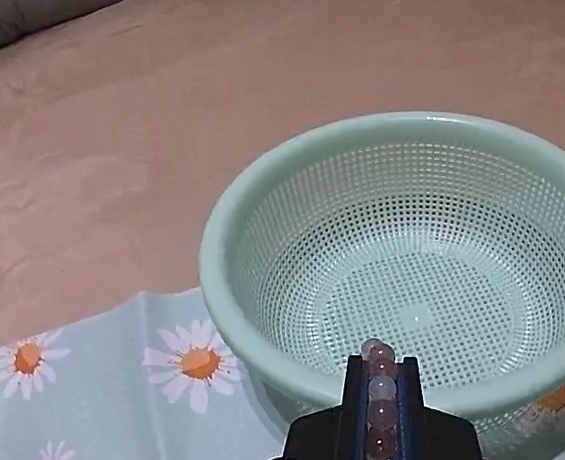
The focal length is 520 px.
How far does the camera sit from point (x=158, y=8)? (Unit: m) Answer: 0.945 m.
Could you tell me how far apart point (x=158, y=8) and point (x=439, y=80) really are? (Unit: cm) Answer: 66.5 cm.
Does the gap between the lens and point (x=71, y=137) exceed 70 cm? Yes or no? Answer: No.
